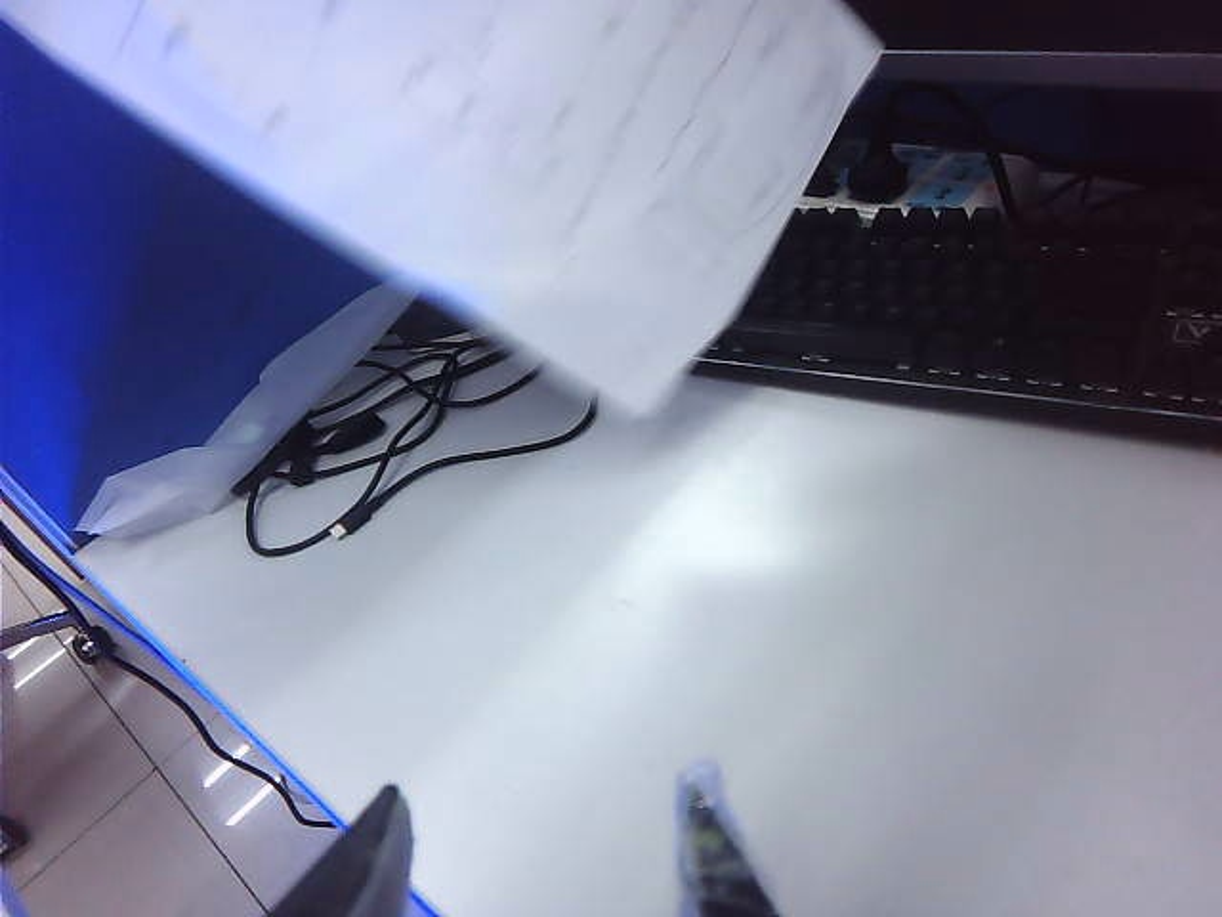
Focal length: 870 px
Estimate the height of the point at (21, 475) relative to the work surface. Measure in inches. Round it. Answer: It's 3 in up.
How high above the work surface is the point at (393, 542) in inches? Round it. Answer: Its height is 0 in.
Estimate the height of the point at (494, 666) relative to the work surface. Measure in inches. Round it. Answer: Its height is 0 in.
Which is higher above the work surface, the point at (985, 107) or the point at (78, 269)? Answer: The point at (78, 269) is higher.
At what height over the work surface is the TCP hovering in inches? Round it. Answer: The tips are 9 in up.
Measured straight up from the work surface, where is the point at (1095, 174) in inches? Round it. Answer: Its height is 1 in.
